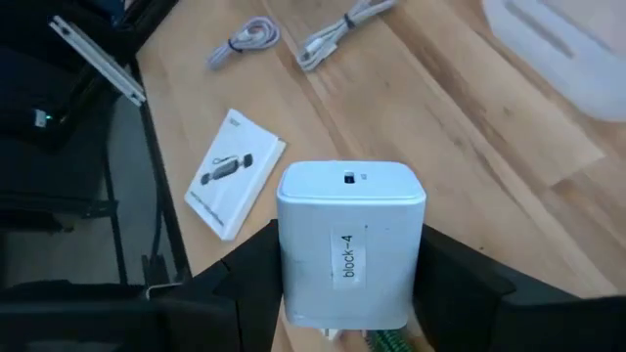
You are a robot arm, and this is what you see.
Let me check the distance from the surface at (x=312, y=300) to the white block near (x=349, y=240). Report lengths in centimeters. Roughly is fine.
2 cm.
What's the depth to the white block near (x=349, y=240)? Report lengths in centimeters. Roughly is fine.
8 cm.
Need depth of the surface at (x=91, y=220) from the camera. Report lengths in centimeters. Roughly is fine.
216 cm.
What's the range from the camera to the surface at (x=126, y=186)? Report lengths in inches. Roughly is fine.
79 in.
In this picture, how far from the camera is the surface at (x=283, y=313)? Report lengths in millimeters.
277 mm.
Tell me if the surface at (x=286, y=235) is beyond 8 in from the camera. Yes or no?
No.
